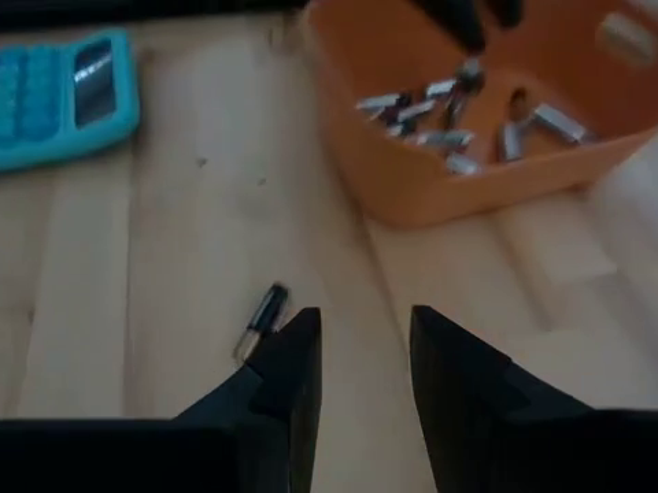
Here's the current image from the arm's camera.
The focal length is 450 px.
Prompt: From the wrist camera's point of view, how high or low is the orange tray at pixel (x=384, y=52) relative to the gripper's aim?
Response: up by 0.075 m

Prompt: Along the tool's pointing axis, how far past the tip is the orange tray at pixel (x=384, y=52)?
Response: 0.232 m

Prompt: How much further along its pointing direction must the tool tip go to reach the level of the small battery at pixel (x=549, y=117)?
Response: 0.226 m

